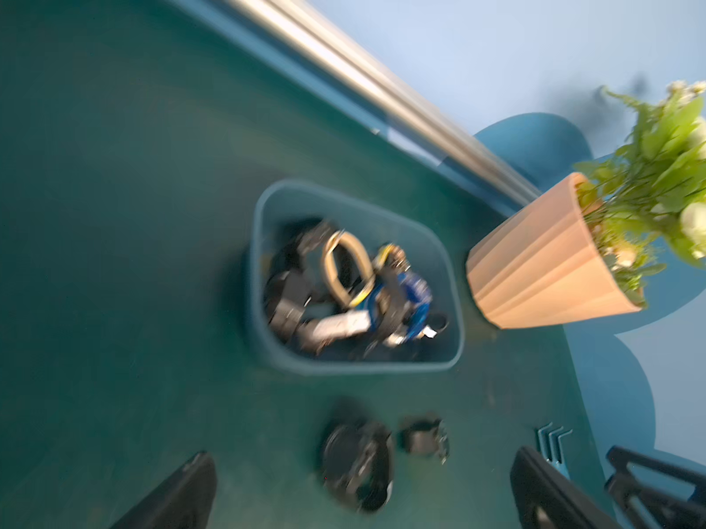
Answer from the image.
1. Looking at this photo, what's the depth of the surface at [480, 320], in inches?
18.4 in from the camera.
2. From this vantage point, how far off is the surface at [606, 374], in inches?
Depth: 22.7 in.
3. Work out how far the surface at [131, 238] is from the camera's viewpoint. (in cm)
Depth: 24.3 cm.
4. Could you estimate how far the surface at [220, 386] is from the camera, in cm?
24.0 cm or so.
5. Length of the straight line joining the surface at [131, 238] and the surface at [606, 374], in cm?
approx 80.7 cm
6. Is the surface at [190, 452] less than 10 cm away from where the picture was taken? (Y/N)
N
